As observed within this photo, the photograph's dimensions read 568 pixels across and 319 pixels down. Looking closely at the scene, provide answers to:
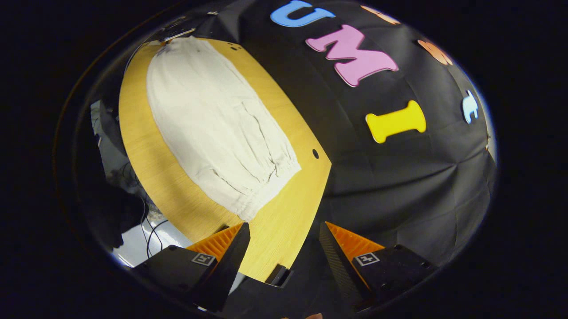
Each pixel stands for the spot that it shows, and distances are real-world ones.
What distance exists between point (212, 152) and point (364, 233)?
745mm

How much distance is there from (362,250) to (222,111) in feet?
1.261

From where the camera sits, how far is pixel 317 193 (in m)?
0.518

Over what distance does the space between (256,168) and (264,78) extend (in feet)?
2.010

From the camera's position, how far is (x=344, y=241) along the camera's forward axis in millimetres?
97

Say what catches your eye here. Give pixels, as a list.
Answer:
- dark clamp [277,274]

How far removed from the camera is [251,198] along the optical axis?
11.40 inches

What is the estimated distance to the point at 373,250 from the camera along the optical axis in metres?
0.073

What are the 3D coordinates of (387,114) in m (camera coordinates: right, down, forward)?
(0.499, -0.268, 0.523)

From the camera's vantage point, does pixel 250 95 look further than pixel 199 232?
Yes

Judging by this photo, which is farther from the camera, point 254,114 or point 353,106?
point 353,106

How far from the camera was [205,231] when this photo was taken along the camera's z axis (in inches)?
7.14

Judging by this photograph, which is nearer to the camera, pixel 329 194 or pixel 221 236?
pixel 221 236

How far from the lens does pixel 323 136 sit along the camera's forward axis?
0.773 m

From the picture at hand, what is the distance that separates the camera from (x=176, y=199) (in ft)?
0.559

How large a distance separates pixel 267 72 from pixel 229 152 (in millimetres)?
723

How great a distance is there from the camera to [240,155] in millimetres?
311

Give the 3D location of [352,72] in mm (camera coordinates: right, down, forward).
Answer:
(321, -485, 485)
